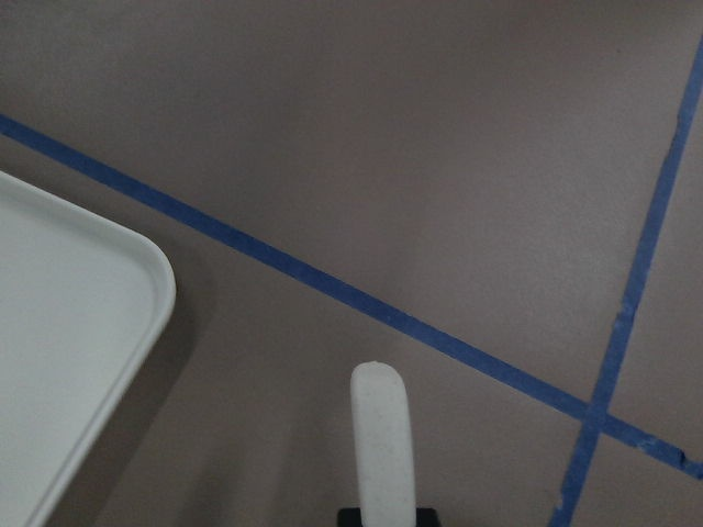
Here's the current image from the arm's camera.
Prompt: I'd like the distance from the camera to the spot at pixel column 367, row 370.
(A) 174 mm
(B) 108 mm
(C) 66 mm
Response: (A)

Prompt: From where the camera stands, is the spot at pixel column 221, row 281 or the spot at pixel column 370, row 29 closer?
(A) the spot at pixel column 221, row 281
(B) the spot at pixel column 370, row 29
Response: (A)

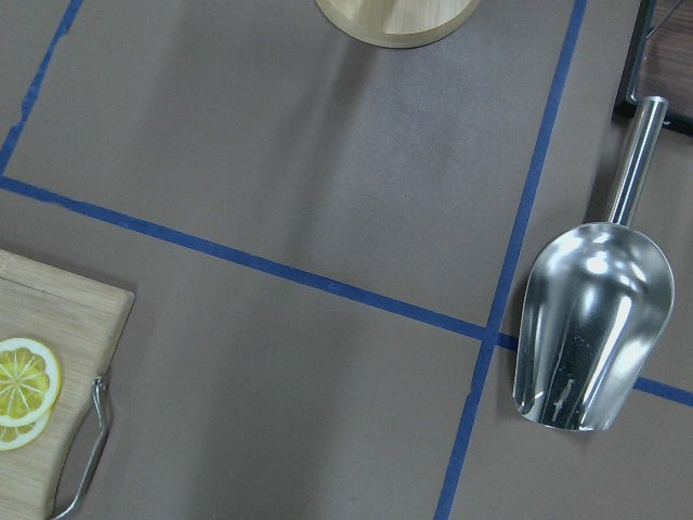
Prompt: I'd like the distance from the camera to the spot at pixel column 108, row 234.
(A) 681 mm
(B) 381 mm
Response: (B)

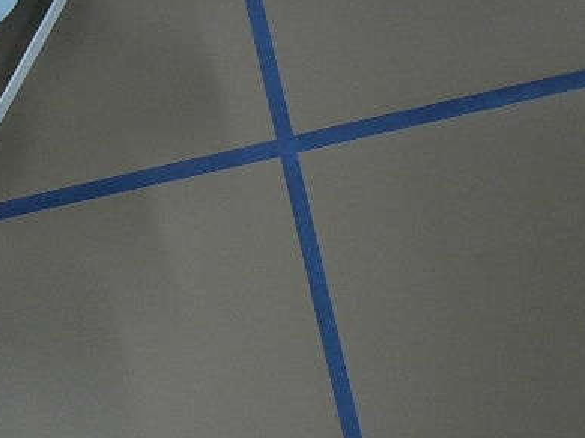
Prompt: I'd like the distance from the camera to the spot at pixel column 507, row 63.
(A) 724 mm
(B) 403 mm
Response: (B)

